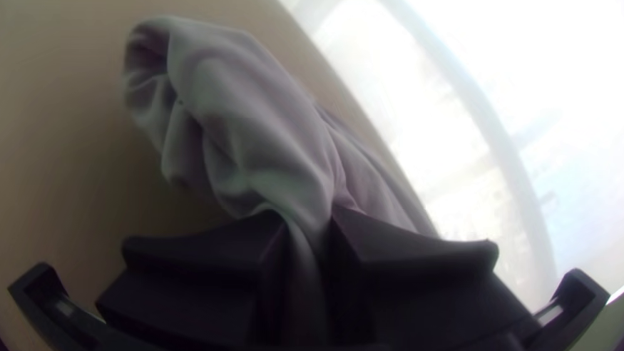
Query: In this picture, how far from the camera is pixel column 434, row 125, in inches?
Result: Its depth is about 19 in.
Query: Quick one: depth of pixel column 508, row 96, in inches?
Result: I'd estimate 15 in.
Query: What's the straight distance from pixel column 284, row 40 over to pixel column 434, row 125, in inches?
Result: It comes to 15 in.
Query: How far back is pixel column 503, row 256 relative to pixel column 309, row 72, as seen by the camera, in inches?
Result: By about 6 in.
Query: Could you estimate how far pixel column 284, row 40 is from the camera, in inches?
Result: Around 13 in.
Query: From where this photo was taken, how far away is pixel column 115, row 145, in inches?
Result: 5 in or so.
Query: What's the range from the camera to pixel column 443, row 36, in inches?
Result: It's 16 in away.
